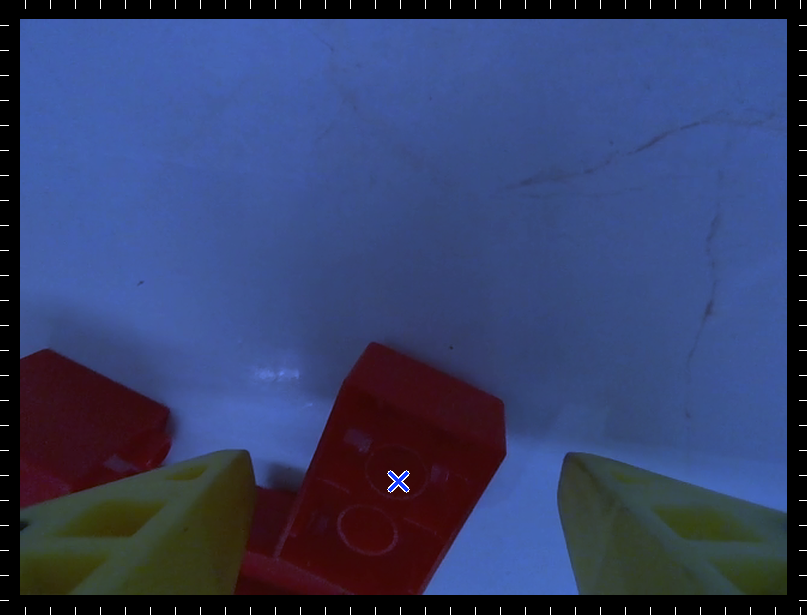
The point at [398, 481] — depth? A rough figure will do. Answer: 9cm
